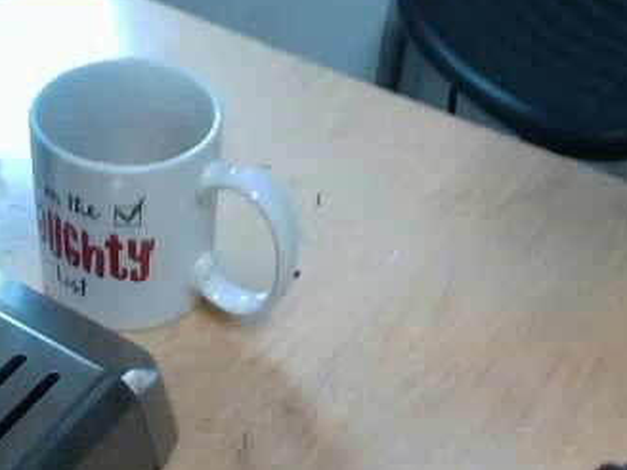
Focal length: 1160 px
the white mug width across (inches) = 3.9
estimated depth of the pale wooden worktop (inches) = 18.8
